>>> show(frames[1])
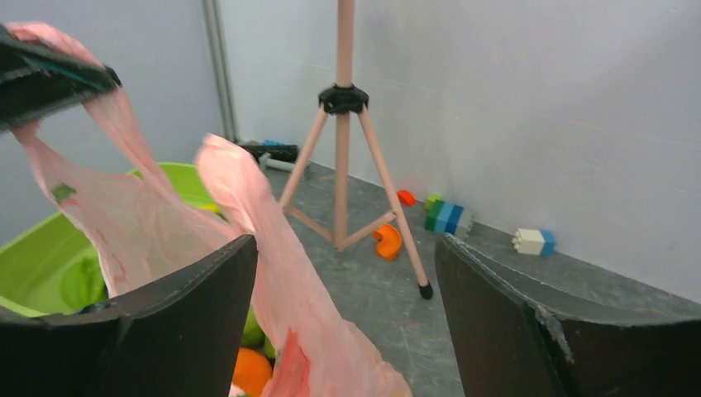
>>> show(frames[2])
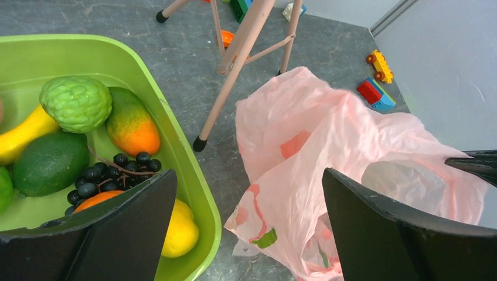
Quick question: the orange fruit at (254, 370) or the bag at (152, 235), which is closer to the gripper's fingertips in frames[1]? the bag
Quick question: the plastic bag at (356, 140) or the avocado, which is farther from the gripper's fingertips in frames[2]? the avocado
